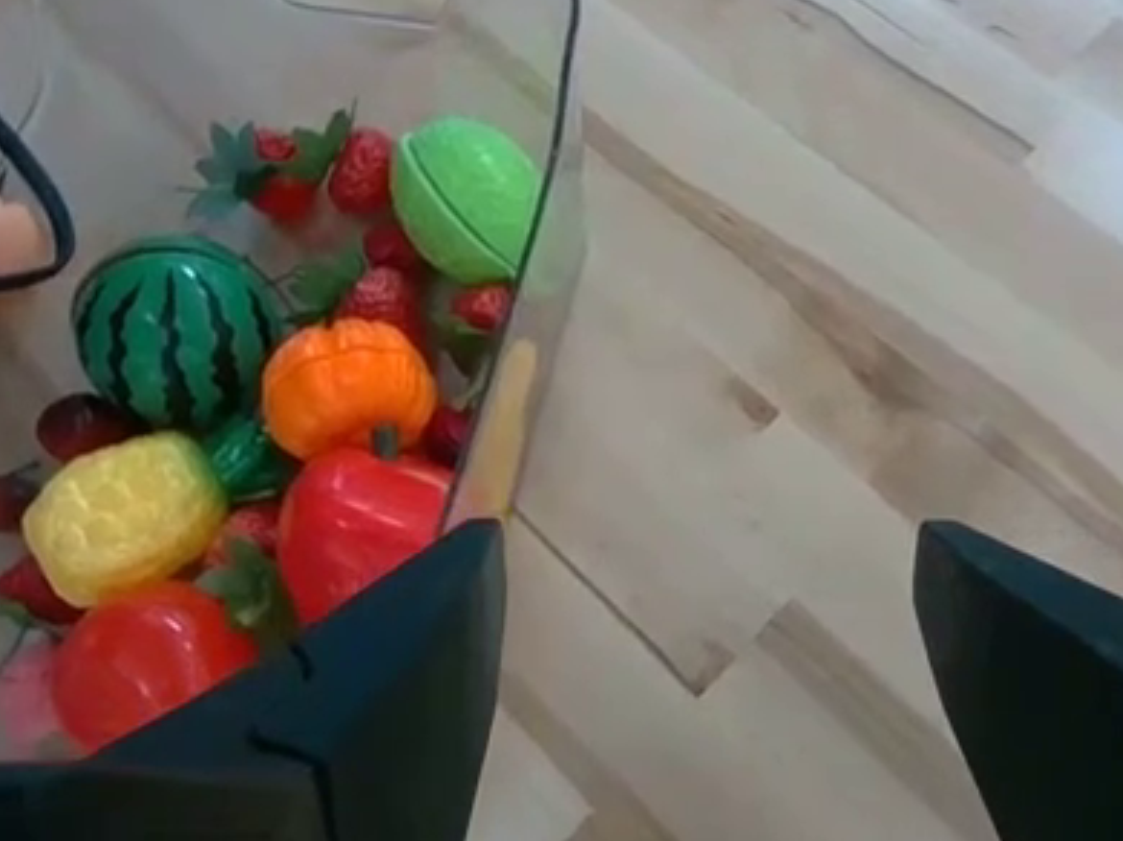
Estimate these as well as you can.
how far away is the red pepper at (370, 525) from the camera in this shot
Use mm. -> About 255 millimeters
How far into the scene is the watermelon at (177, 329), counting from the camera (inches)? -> About 11.1 inches
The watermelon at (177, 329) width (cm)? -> About 5.9 centimeters
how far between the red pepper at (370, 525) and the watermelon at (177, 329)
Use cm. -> About 9.0 centimeters
